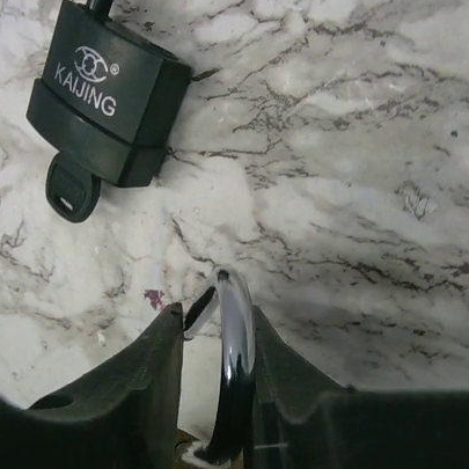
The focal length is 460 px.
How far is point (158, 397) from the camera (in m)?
0.097
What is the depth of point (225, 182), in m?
0.164
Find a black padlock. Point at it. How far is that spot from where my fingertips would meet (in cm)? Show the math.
Where the fingertips would meet: at (214, 316), depth ≈ 14.9 cm
Black padlock: at (107, 96), depth ≈ 15.4 cm
Forward = object depth − fingertip depth = 15.4 − 14.9 = 0.5 cm
Right of the fingertips ≈ -3.7 cm
Down from the fingertips ≈ -7.4 cm
Straight-line distance = √(forward² + right² + down²) = √(0.5² + (-3.7)² + (-7.4)²) = 8.3 cm
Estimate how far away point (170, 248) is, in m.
0.185
